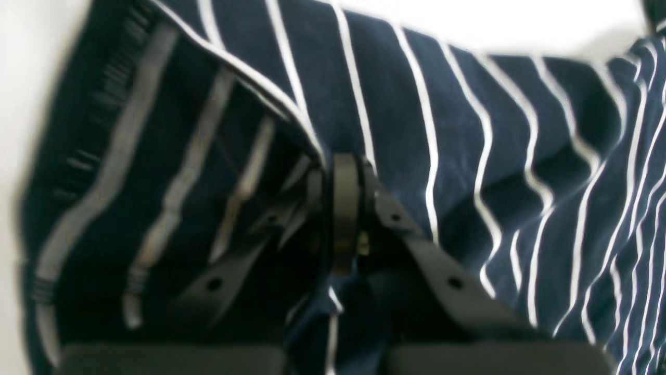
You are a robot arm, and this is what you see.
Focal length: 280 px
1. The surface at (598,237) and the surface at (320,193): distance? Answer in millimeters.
185 millimeters.
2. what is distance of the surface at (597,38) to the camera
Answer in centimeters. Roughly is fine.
16 centimeters.
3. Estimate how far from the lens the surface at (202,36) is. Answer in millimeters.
96 millimeters.
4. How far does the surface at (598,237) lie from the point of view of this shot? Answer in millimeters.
172 millimeters.
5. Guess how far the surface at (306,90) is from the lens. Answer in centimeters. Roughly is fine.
11 centimeters.
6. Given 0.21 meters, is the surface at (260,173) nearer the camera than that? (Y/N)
Y.
